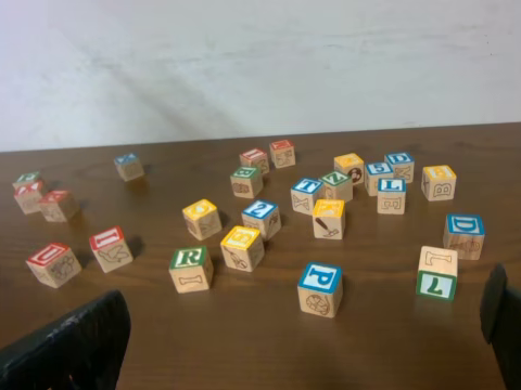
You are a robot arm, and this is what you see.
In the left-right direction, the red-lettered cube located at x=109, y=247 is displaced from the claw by 20 centimeters left.
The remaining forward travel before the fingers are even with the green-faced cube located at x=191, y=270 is 19 centimeters.
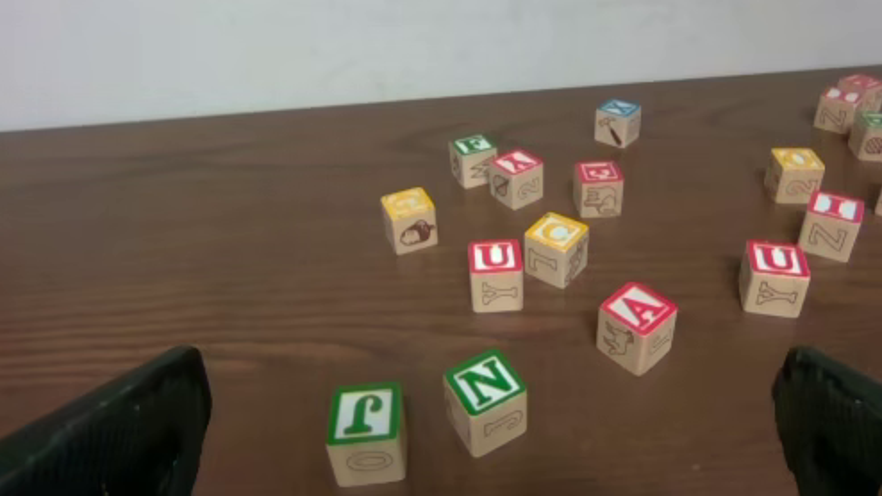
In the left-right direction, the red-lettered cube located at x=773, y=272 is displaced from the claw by 16 centimeters right.
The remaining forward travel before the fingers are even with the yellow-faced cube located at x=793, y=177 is 30 centimeters.
